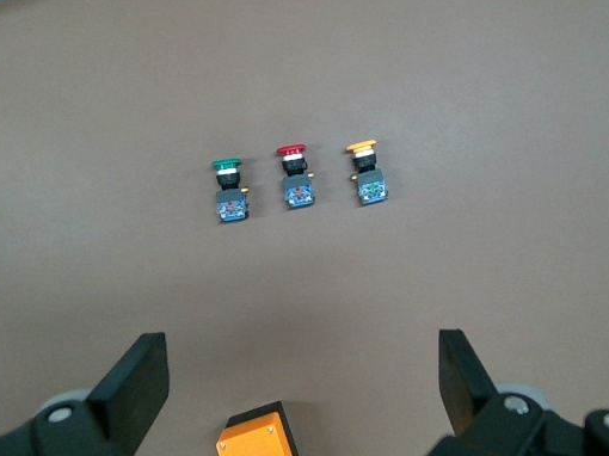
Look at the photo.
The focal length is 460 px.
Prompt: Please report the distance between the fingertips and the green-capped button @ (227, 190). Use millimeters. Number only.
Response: 434

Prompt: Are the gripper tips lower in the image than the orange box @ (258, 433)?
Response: No

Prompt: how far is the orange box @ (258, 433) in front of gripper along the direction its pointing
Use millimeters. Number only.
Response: 336

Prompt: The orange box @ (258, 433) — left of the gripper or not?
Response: Yes

